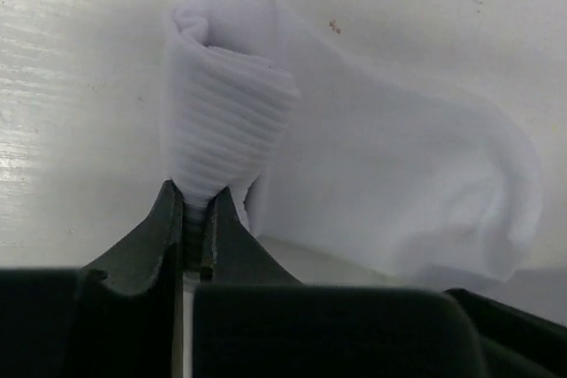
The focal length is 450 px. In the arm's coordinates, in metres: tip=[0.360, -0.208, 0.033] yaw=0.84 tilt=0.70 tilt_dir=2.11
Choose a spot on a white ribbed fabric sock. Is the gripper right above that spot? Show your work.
White ribbed fabric sock: pixel (409, 182)
Going straight down, the gripper lands at: (190, 174)
Offset right in the image: about 0.094 m
Offset up in the image: about -0.009 m
Image right, in the arm's axes = (cos(yaw), sin(yaw)) = (cos(0.84), sin(0.84)) = (0.667, 0.745)
Image up, in the arm's axes = (-sin(yaw), cos(yaw)) = (-0.745, 0.667)
Move = offset right * image right + offset up * image up = 0.094 * (0.667, 0.745) + (-0.009) * (-0.745, 0.667) = (0.069, 0.064) m
Target = tip + move = (0.360, -0.208) + (0.069, 0.064) = (0.429, -0.144) m
Length of the move = sqrt(0.069^2 + 0.064^2) = 0.094 m
Lined up (within 0.02 m)? 0.094 >= 0.02, so no
